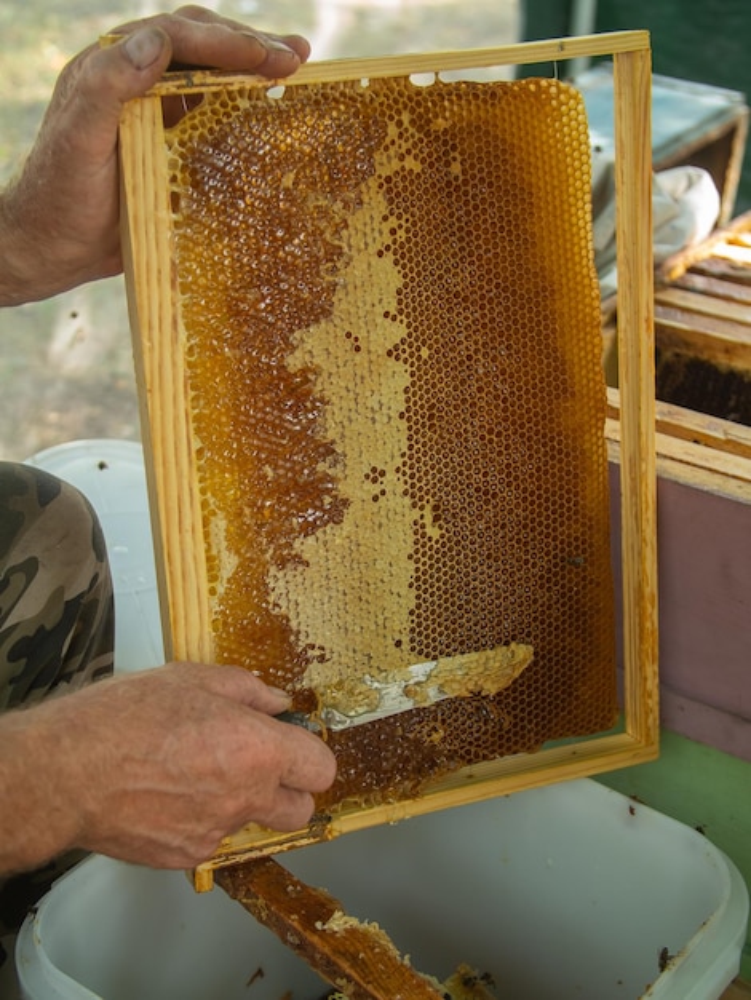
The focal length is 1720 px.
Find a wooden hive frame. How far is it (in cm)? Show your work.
Location: (633, 422)
Endpoints: (352, 64), (467, 799)
Apparent size = sqrt((467 - 352)^2 + (799 - 64)^2) = 744 px
Real size: about 43.2 cm
Distance = focal length * real size / apparent size = 1720 * 43.2 / 744 = 99.9 cm
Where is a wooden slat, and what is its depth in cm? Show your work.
Location: (638, 392)
Endpoints: (633, 56), (647, 742)
Apparent size = sqrt((647 - 633)^2 + (742 - 56)^2) = 686 px
Real size: about 42.0 cm
Distance = focal length * real size / apparent size = 1720 * 42.0 / 686 = 105.3 cm
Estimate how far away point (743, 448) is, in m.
1.129
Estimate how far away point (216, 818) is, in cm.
94.7
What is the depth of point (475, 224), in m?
0.997
